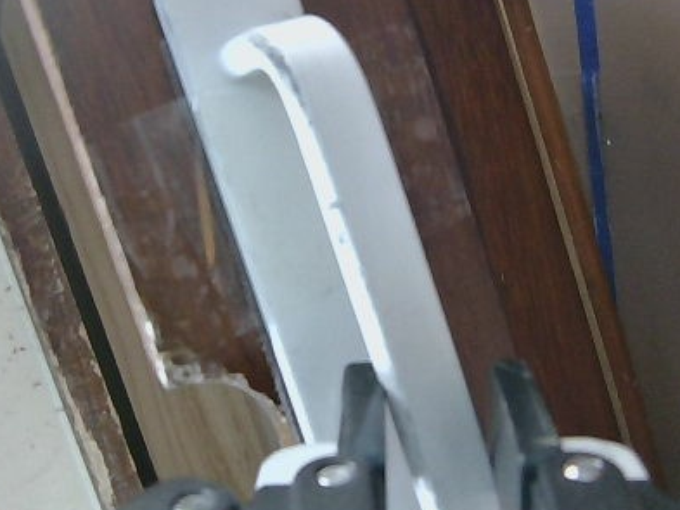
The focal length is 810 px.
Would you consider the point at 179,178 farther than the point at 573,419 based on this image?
No

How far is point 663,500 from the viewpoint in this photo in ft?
0.375

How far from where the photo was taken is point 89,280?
0.814ft

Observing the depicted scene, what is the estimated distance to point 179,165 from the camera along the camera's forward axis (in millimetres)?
159

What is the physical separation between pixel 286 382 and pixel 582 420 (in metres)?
0.197

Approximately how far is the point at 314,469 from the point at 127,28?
0.092 meters

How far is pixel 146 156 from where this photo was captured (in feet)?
0.513

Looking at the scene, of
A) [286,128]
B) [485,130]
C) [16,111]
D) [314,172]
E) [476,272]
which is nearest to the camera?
[314,172]

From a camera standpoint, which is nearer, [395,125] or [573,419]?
[395,125]

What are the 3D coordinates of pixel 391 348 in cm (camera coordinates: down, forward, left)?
(1.6, 13.8, -0.9)

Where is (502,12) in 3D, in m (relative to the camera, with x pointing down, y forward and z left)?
(-0.093, 0.304, -0.063)

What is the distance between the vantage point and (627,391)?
0.329m

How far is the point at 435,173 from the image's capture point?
0.595ft

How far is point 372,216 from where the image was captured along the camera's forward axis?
0.137m

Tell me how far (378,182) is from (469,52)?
17.8 centimetres

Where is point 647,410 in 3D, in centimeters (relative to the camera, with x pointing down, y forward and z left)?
(6.6, 34.0, -13.0)

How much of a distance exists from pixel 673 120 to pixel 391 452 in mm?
180

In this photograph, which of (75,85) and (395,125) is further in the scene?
(395,125)

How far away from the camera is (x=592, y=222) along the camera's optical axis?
1.053ft

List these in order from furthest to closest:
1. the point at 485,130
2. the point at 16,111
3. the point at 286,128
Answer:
the point at 485,130, the point at 16,111, the point at 286,128

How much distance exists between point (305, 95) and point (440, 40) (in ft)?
0.570

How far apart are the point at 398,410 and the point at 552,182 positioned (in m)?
0.196

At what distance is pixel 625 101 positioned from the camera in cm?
28.5
